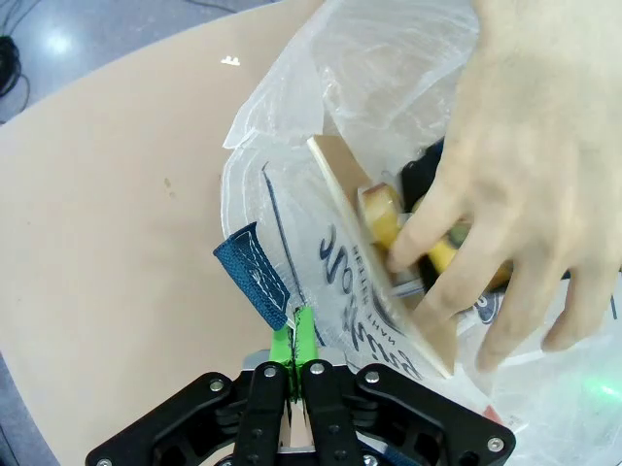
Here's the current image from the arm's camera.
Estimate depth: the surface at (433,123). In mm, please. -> around 346 mm
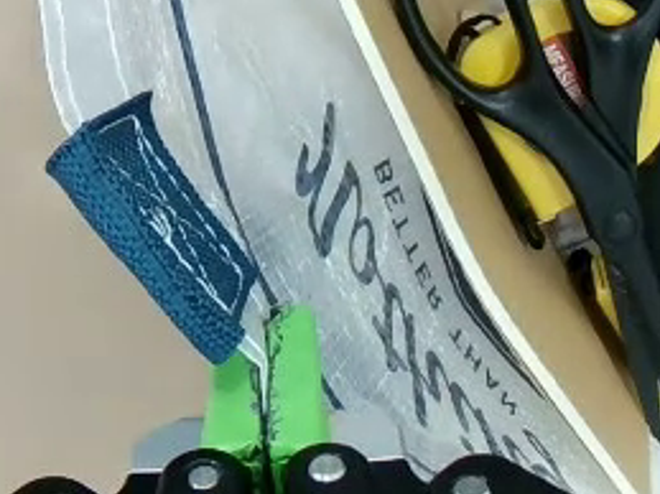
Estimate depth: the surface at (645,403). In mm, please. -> around 253 mm
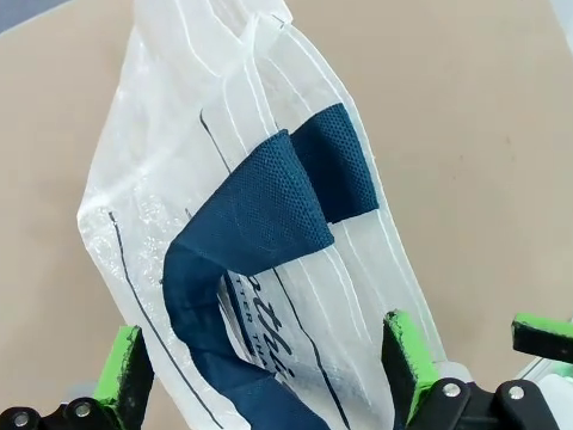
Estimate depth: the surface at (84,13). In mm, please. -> around 339 mm
